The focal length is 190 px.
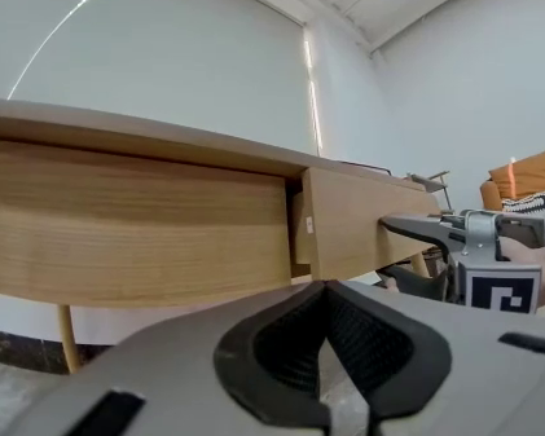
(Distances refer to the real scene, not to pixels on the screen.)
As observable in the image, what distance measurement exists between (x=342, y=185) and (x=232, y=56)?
1319 mm

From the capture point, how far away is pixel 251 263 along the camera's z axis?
0.577 feet

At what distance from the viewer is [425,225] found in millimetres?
178

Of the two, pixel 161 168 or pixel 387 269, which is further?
pixel 387 269

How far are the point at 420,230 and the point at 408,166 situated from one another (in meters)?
1.875

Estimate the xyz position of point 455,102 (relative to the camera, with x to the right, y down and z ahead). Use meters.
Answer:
(1.651, -1.033, 1.090)

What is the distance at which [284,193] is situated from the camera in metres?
0.203

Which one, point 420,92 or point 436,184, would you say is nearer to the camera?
point 436,184

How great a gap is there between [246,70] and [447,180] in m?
1.858

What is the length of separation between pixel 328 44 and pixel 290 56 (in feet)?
1.305

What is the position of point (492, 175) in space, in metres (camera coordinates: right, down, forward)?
(1.604, -0.252, 0.850)

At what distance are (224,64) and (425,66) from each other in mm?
2035

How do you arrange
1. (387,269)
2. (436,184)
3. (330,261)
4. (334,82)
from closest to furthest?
(330,261)
(387,269)
(436,184)
(334,82)

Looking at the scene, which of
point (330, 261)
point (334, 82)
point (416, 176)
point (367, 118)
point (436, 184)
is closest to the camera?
point (330, 261)

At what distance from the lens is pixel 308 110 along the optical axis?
4.189 ft

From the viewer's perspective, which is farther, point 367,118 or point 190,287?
point 367,118

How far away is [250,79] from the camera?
105.6 centimetres

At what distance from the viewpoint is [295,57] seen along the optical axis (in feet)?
4.320

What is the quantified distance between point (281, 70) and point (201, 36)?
61.2cm

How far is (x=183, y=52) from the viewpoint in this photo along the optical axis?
0.846m

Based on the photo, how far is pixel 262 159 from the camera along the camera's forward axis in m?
0.169

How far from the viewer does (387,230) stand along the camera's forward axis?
0.758 ft

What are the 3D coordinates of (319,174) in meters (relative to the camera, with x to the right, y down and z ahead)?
(0.046, -0.044, 0.188)
